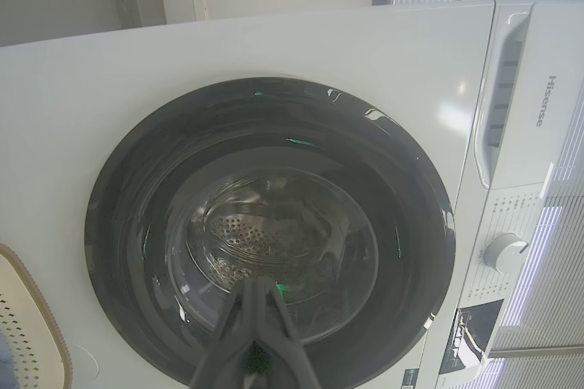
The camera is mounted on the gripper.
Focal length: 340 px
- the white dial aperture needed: 2 inches
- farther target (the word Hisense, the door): the door
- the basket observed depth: 18 inches
